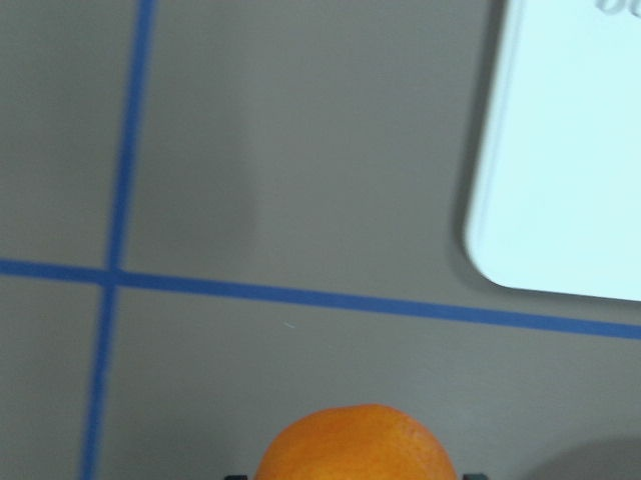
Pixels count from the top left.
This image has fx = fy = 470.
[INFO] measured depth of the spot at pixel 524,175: 30 cm
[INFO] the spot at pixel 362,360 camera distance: 31 cm
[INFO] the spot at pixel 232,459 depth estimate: 31 cm
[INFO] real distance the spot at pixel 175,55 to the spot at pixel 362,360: 23 cm
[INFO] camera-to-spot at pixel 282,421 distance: 31 cm
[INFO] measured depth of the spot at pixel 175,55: 28 cm
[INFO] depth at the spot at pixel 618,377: 32 cm
